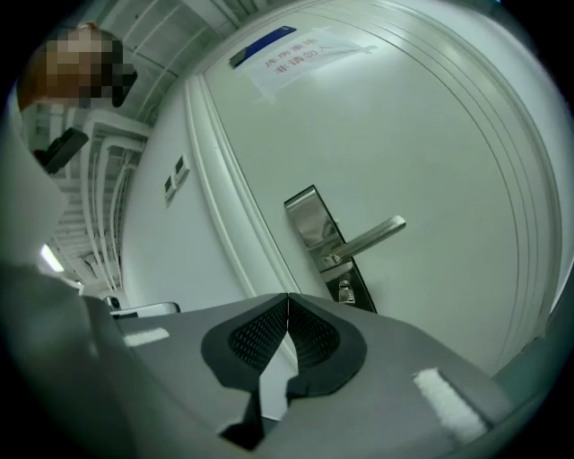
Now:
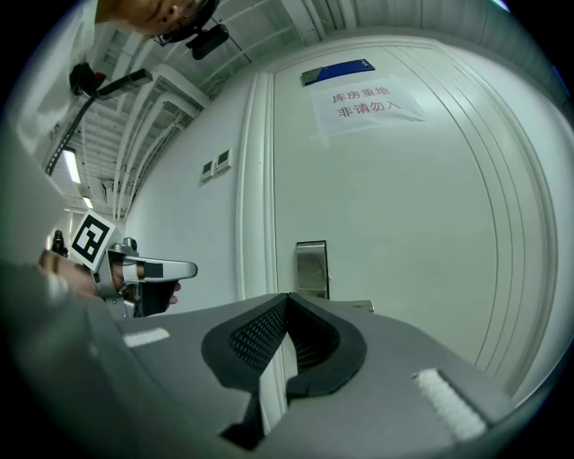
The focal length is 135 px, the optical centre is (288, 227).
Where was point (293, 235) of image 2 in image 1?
[277, 197]
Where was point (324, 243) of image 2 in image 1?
[313, 188]
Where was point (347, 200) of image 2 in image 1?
[317, 136]
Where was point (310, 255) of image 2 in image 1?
[304, 209]
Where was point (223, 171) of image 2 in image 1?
[184, 177]
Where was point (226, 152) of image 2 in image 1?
[180, 159]
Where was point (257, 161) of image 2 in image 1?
[213, 148]
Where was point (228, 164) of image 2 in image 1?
[186, 168]
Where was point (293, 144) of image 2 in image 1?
[242, 116]
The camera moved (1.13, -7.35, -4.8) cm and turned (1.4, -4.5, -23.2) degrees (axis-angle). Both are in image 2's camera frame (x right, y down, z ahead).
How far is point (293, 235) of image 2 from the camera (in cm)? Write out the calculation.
In image 1: (277, 197)
Lens distortion: small
With the camera's turn undone = (277, 197) rotated by (-1.4, 4.5, 23.2) degrees = (299, 201)
Disparity in y = 201 - 235 = -34 px
Pixels from centre = 201 - 227 = -26 px
Depth = (focal length * move down - pixels from centre * move ahead) / disparity = (135 * (-7.35) - (-26) * (-4.8)) / (-34) = (-992.25 - 124.8) / (-34) = -1117.05 / (-34) = 32.9 cm
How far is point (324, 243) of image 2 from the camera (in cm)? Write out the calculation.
In image 1: (313, 188)
Lens distortion: small
With the camera's turn undone = (313, 188) rotated by (-1.4, 4.5, 23.2) degrees = (337, 206)
Disparity in y = 206 - 243 = -37 px
Pixels from centre = 206 - 227 = -21 px
Depth = (focal length * move down - pixels from centre * move ahead) / disparity = (135 * (-7.35) - (-21) * (-4.8)) / (-37) = (-992.25 - 100.8) / (-37) = -1093.05 / (-37) = 29.5 cm
